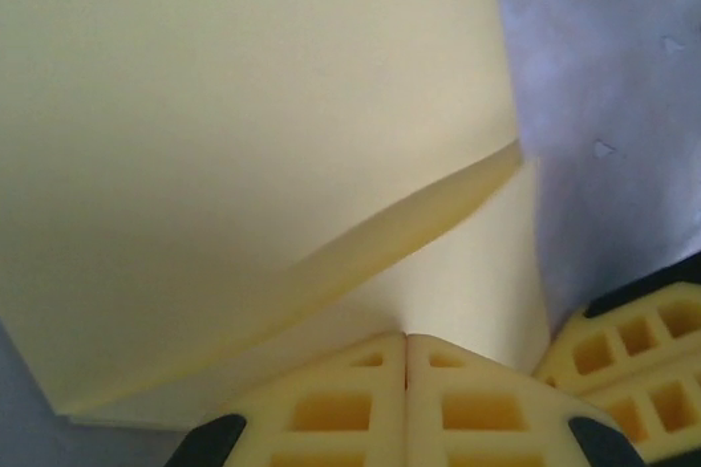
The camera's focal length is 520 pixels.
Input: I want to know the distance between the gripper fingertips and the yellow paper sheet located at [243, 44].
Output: around 6.1 cm
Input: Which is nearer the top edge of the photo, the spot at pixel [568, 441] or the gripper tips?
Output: the gripper tips
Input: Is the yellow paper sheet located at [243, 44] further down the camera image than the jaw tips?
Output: no
